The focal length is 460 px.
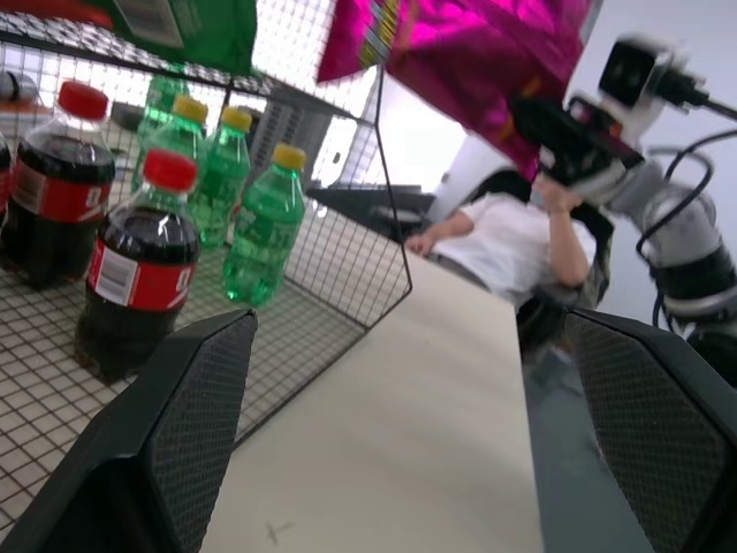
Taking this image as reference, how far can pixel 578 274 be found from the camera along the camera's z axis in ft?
4.251

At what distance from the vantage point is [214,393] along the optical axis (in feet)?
0.256

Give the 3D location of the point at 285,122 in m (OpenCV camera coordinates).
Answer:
(-0.121, -0.228, 0.657)

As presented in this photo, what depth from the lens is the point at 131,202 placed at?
0.862 ft

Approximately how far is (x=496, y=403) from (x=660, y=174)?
0.875ft

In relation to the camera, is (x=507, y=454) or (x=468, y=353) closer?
(x=507, y=454)

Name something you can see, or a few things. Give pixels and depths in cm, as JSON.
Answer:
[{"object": "white shirt", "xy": [507, 247], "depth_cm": 139.6}]

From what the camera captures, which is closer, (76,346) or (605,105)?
(76,346)

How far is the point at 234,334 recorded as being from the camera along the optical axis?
0.293 ft

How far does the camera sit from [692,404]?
0.064m

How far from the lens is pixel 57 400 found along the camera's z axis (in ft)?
0.889

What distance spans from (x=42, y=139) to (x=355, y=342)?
0.304m

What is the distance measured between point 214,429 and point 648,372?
73mm

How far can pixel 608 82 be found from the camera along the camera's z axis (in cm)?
36.1

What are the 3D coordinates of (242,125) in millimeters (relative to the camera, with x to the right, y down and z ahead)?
(-124, -152, 443)

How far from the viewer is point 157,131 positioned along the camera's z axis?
1.293 feet

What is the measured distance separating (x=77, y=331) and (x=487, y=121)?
34.0 cm
